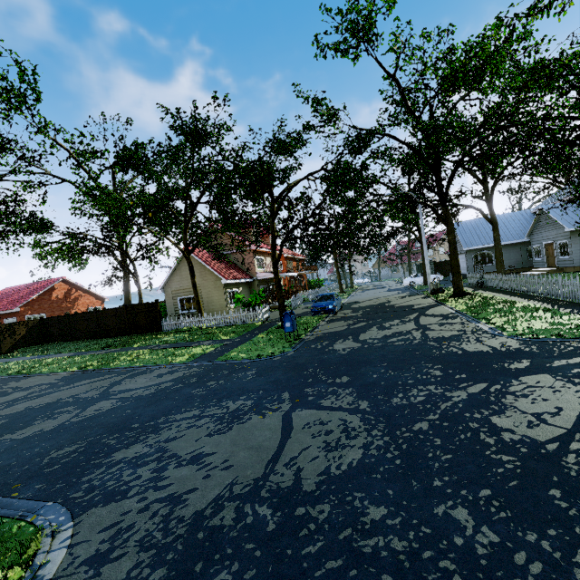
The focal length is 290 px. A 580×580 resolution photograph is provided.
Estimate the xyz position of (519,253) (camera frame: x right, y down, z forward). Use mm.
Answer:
(24038, -3840, 30344)

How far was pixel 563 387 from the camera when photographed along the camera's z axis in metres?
5.22

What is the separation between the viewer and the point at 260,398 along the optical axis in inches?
266

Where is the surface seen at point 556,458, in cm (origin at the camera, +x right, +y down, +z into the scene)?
(323, 204, 351)

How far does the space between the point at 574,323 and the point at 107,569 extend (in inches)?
487

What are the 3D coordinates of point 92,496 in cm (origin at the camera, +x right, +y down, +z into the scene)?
(-276, 289, 406)

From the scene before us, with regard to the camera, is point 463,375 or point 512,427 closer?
point 512,427

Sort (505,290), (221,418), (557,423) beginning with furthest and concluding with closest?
(505,290) > (221,418) > (557,423)

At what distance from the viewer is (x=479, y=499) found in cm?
307

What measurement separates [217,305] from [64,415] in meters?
17.1

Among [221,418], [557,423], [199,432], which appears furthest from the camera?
[221,418]

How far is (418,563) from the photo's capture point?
98.8 inches

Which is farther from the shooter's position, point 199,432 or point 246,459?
point 199,432

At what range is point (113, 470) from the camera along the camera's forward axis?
4.62m

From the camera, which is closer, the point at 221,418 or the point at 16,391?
the point at 221,418

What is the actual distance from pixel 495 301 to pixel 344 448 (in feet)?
48.1

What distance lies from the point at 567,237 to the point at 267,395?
2816 cm

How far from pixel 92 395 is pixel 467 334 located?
1213 centimetres

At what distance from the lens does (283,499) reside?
11.4 feet

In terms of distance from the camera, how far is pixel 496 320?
35.8 ft

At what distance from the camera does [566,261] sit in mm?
23250

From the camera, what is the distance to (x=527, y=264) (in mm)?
30203

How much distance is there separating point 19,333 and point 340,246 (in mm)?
26471
